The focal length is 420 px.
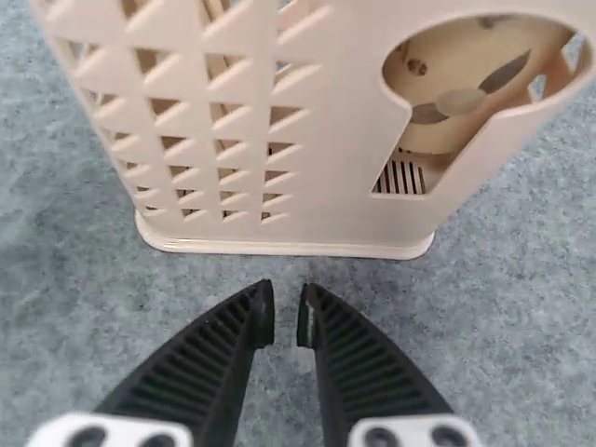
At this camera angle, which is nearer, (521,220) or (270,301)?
(270,301)

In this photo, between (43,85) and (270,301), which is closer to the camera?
(270,301)

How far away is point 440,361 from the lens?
0.182m

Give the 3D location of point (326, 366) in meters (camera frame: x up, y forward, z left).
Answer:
(-0.033, 0.097, -0.005)

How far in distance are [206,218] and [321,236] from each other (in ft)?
0.165

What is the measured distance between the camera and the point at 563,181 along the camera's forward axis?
0.235 meters

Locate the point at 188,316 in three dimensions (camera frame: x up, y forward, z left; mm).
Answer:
(-39, 180, 50)

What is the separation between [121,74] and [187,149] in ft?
0.100

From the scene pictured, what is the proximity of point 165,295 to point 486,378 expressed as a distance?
14.3 centimetres

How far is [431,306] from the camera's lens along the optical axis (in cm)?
19.3

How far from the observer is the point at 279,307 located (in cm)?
18.6

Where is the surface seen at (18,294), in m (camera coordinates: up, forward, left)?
(-0.030, 0.177, 0.121)

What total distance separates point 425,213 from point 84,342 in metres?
0.146

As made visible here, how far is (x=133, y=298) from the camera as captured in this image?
18.1cm

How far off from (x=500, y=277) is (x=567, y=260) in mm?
39

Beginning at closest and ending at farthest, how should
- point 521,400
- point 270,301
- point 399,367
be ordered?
point 399,367 < point 270,301 < point 521,400

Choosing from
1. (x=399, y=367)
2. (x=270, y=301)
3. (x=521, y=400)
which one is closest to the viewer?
(x=399, y=367)

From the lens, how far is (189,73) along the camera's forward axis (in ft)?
0.322

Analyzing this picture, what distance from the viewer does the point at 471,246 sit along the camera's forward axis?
0.210 metres

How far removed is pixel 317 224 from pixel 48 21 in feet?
0.372

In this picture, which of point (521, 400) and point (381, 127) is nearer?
point (381, 127)

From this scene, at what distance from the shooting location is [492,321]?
0.193 m

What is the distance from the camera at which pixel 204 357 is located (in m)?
0.098
